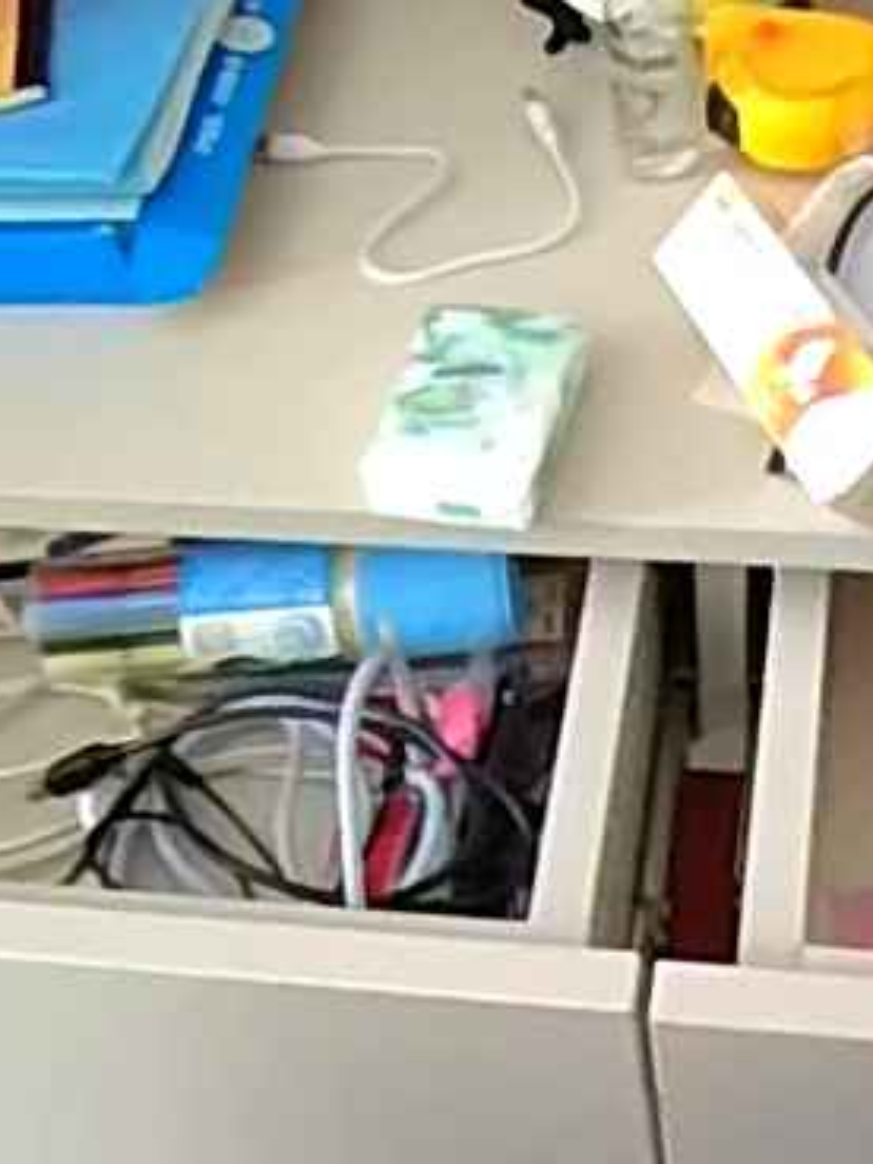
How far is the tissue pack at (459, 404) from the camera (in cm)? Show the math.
Opposite edges: (513, 308), (435, 523)
Actual size ≈ 7.6 cm
Apparent size = √((513 − 435)² + (523 − 308)²) = 229 px
Focal length ≈ 1830 px
Distance from the camera = focal length × actual size / apparent size = 1830 × 7.6 / 229 = 60.7 cm
